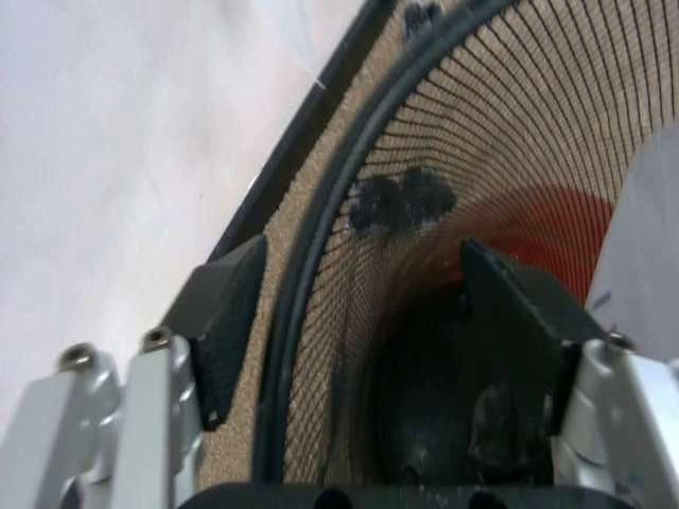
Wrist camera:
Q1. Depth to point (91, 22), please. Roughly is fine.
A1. About 16cm.

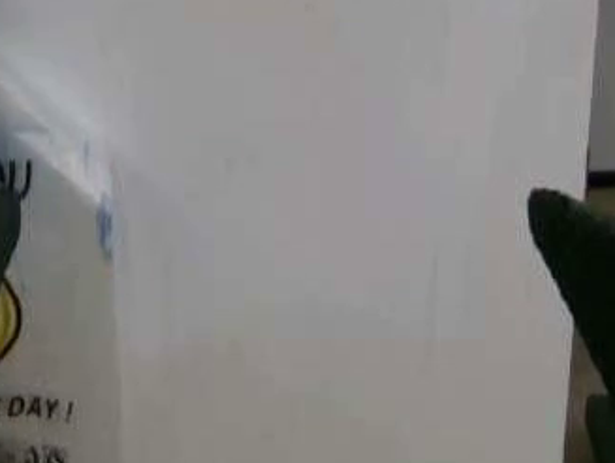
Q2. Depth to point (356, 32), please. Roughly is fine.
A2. About 48cm.

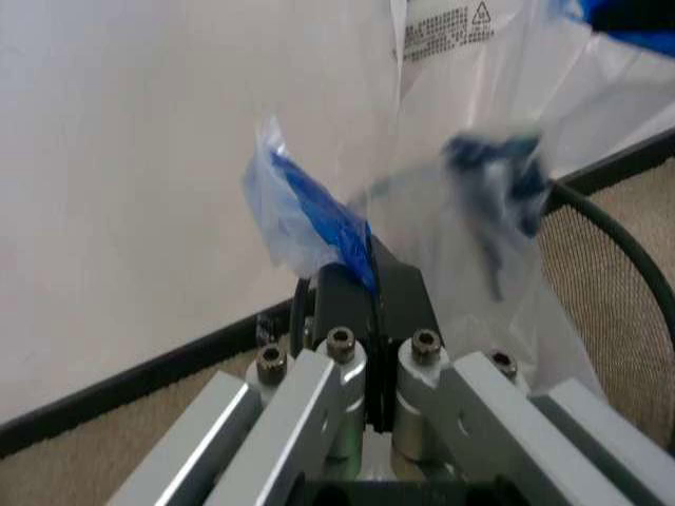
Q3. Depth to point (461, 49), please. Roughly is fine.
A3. About 41cm.

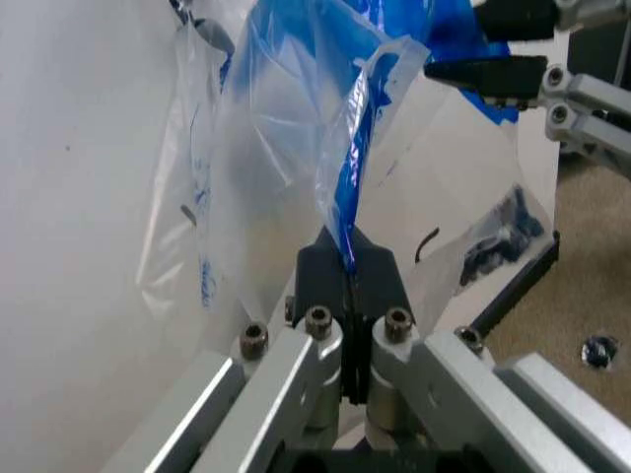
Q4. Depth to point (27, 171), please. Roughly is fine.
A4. About 24cm.

